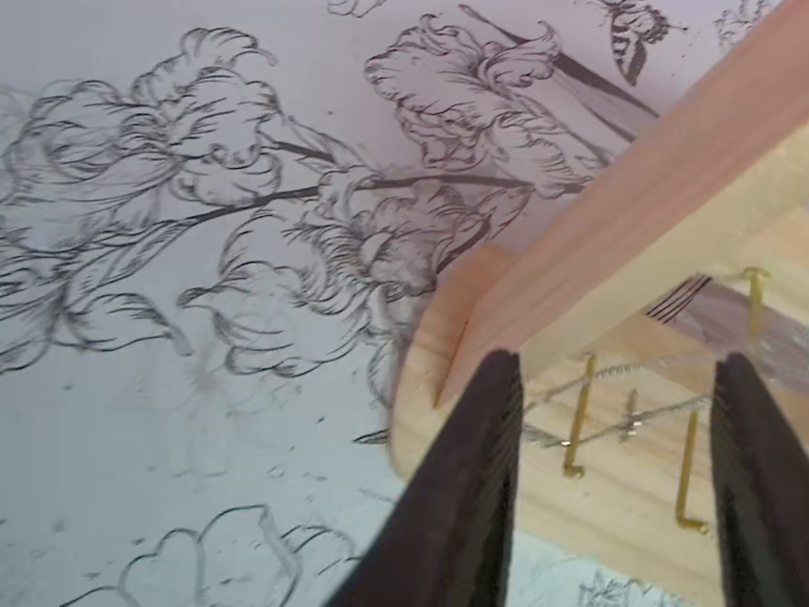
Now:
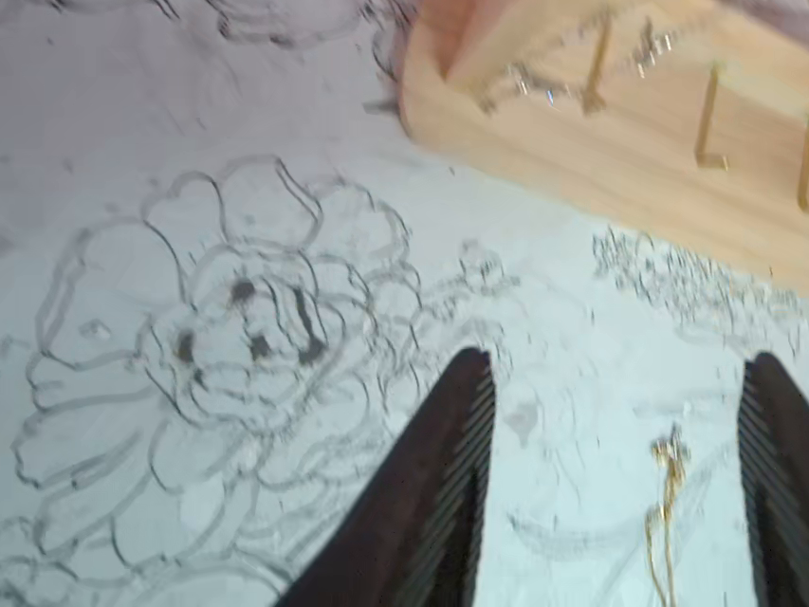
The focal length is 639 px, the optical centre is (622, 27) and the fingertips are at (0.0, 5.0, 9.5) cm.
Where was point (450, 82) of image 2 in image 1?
[441, 410]
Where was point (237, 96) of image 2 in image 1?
[233, 435]
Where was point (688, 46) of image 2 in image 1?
[668, 398]
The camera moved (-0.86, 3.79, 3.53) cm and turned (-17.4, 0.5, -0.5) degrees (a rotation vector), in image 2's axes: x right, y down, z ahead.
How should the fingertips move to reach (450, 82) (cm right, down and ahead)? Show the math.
In image 1: (441, 410)
Lens distortion: small, but non-square pixels can throw off triangulation
Depth ≈ 23.5 cm
Right of the camera = (x − centre x) × depth / focal length = (450 − 622) × 23.5 / 639 = -6.3 cm
Down from the camera = (y − centre y) × depth / focal length = (82 − 27) × 23.5 / 639 = 2.0 cm
Offset = (right, down, depth) − fingertips = (-6.3, 2.0, 23.5) − (0.0, 5.0, 9.5) = (-6.3, -3.0, 14.0) cm
Between the fingers? no
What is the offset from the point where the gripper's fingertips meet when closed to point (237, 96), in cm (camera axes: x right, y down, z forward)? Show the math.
In image 1: (233, 435)
Lens distortion: small, but non-square pixels can throw off triangulation
Depth ≈ 21.7 cm
Right of the camera ≈ -13.0 cm
Down from the camera ≈ 2.2 cm
Offset = (right, down, depth) − fingertips = (-13.0, 2.2, 21.7) − (0.0, 5.0, 9.5) = (-13.0, -2.8, 12.2) cm
Between the fingers? no
